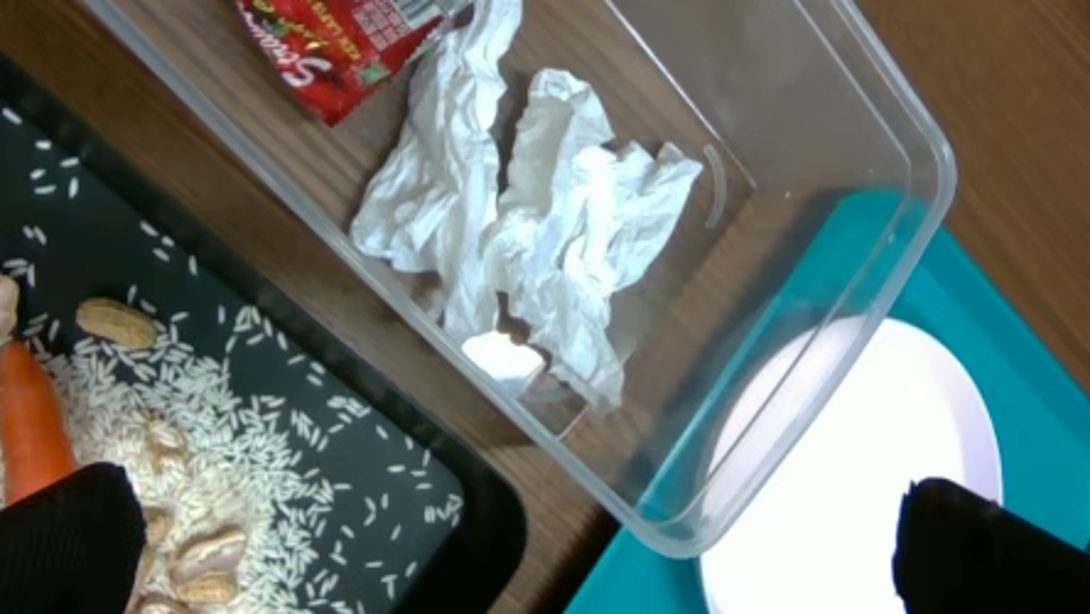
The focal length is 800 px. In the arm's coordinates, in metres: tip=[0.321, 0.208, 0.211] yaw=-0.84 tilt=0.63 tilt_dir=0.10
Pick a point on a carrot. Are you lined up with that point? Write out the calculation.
Carrot: pixel (35, 445)
Going straight down, the gripper lands at: (285, 339)
Offset right in the image ≈ -0.078 m
Offset up in the image ≈ -0.028 m
Image right, in the arm's axes = (cos(yaw), sin(yaw)) = (cos(-0.84), sin(-0.84)) = (0.667, -0.745)
Image up, in the arm's axes = (-sin(yaw), cos(yaw)) = (0.745, 0.667)
Move = offset right × image right + offset up × image up = -0.078 × (0.667, -0.745) + (-0.028) × (0.745, 0.667) = (-0.073, 0.039) m
New position = tip + move = (0.321, 0.208) + (-0.073, 0.039) = (0.248, 0.247) m
Length of the move = √((-0.073)² + 0.039²) = 0.083 m
Lined up (within 0.02 m)? 0.083 ≥ 0.02, so no
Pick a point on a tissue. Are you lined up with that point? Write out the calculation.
Tissue: pixel (428, 209)
Going straight down, the gripper lands at: (285, 339)
Offset right in the image ≈ 0.048 m
Offset up in the image ≈ 0.049 m
Image right, in the arm's axes = (cos(yaw), sin(yaw)) = (cos(-0.84), sin(-0.84)) = (0.667, -0.745)
Image up, in the arm's axes = (-sin(yaw), cos(yaw)) = (0.745, 0.667)
Move = offset right × image right + offset up × image up = 0.048 × (0.667, -0.745) + 0.049 × (0.745, 0.667) = (0.069, -0.003) m
New position = tip + move = (0.321, 0.208) + (0.069, -0.003) = (0.390, 0.205) m
Length of the move = √(0.069² + (-0.003)²) = 0.069 m
Lined up (within 0.02 m)? 0.069 ≥ 0.02, so no
